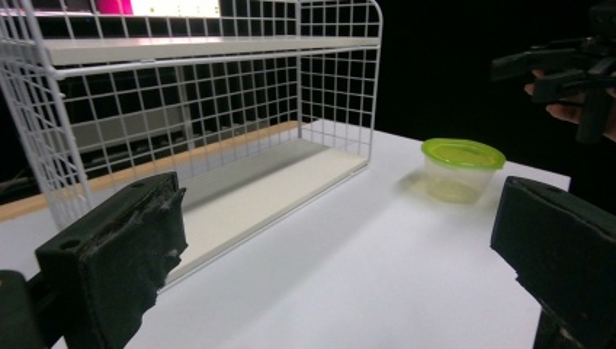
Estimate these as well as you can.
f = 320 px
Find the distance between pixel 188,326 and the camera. About 24.3 centimeters.
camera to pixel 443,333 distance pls About 24.0 centimeters.
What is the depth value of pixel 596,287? About 6.3 centimeters.
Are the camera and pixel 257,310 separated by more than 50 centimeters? No.
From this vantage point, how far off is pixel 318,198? About 42.7 centimeters.
